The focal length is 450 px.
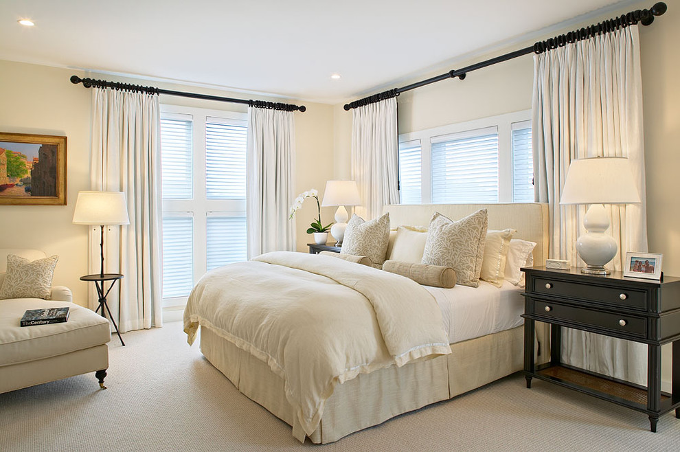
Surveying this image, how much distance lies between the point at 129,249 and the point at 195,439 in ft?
8.77

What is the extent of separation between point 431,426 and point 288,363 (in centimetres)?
90

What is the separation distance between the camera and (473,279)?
10.1ft

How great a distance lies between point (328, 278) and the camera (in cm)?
291

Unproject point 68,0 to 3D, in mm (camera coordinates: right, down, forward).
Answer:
(-1769, -1470, 2963)

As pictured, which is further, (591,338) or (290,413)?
(591,338)

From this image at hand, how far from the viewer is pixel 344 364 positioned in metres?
2.21

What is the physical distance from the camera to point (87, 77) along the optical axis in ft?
14.4

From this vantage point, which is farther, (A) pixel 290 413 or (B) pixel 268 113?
(B) pixel 268 113

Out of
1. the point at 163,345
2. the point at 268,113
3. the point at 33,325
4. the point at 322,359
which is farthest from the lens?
the point at 268,113

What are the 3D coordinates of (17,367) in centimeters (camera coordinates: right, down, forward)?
(-196, 86, 276)

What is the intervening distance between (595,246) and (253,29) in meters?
2.84

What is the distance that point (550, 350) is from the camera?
3336mm

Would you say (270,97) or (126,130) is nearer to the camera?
(126,130)

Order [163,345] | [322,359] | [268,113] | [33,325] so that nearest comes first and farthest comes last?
[322,359], [33,325], [163,345], [268,113]

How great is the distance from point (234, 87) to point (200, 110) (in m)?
0.46

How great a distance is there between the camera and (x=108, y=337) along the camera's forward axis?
3.08m

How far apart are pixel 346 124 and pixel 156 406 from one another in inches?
158

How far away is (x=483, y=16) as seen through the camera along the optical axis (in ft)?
10.7

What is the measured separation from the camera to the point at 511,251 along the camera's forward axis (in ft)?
10.9

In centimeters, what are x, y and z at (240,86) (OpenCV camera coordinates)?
(-112, -156, 509)

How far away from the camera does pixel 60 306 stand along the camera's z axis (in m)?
3.37

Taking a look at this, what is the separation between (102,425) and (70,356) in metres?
0.63
